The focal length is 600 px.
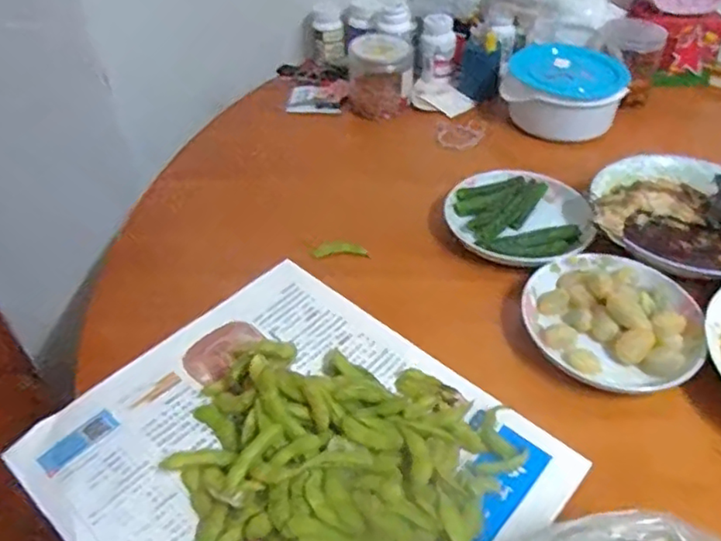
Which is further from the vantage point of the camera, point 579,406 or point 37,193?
point 37,193

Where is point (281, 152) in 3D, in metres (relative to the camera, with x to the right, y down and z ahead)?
(-0.105, -0.159, 0.812)

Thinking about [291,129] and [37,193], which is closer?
[291,129]

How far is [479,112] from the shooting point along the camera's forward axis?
2.720ft

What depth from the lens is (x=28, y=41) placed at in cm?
76.4

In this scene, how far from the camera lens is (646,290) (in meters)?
0.523

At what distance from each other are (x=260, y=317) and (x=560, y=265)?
284 millimetres

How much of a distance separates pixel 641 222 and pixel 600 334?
0.188 metres

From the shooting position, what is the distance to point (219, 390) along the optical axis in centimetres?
49.1

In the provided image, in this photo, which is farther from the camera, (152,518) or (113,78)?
(113,78)

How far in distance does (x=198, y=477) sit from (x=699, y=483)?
0.381 meters

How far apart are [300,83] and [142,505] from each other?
649 mm

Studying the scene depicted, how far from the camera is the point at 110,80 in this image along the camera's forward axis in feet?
2.930

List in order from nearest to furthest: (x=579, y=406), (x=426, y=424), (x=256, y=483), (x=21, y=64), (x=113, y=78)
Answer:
1. (x=256, y=483)
2. (x=426, y=424)
3. (x=579, y=406)
4. (x=21, y=64)
5. (x=113, y=78)

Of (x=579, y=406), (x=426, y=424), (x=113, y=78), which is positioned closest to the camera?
(x=426, y=424)

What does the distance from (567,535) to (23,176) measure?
3.014 feet

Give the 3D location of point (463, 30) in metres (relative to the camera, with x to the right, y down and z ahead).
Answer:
(0.156, -0.361, 0.879)

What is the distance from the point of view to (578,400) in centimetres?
51.7

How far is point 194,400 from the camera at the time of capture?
1.614ft

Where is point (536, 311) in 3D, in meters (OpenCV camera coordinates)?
(0.159, 0.037, 0.526)

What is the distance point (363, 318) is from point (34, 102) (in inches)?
23.56

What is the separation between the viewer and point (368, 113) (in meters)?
0.831

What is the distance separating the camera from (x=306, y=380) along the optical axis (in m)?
0.459
